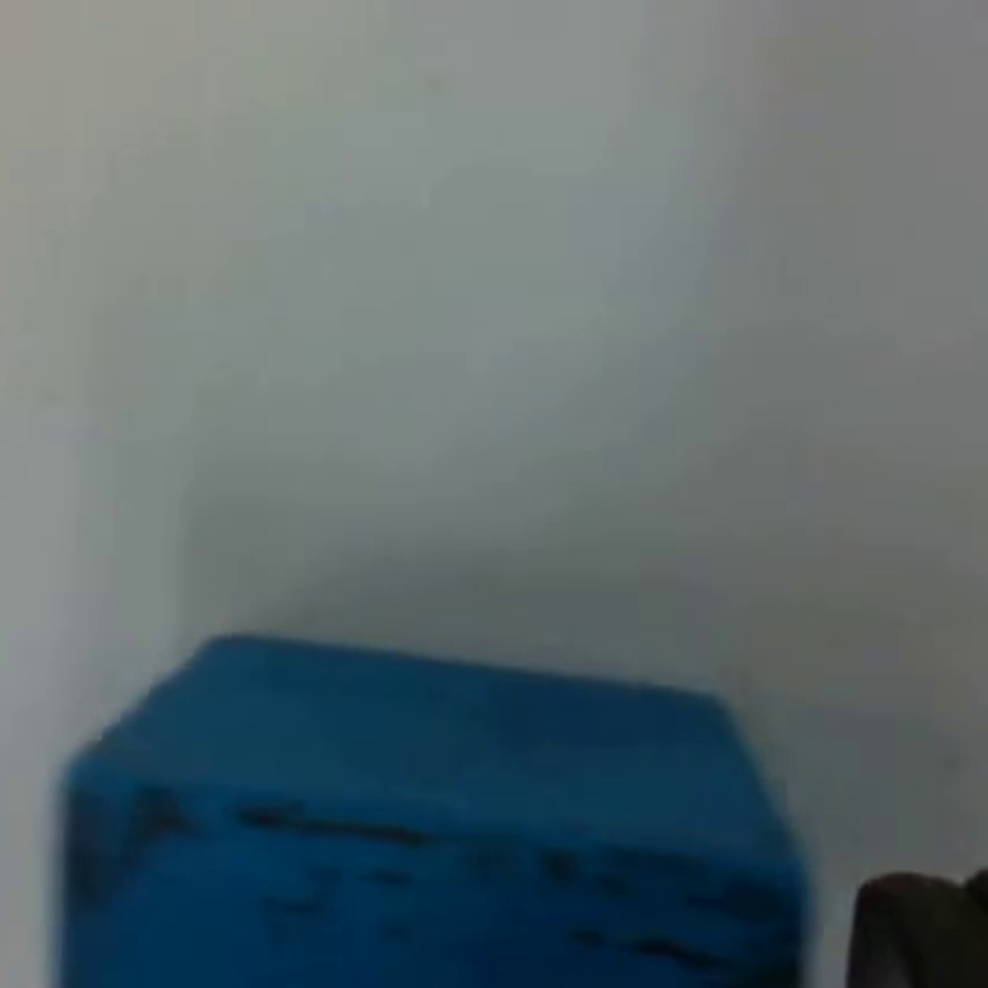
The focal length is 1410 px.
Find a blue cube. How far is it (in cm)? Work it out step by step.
Pixel: (373, 880)
Edge pixels: (65, 873), (804, 873)
Size in pixels = 804 − 65 = 739 px
Physical size ≈ 4.8 cm
Distance from the camera = focal length × physical size / size in pixels = 1410 × 4.8 / 739 = 9.2 cm
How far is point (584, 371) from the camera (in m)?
0.135
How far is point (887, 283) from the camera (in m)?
0.131
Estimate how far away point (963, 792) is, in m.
0.137
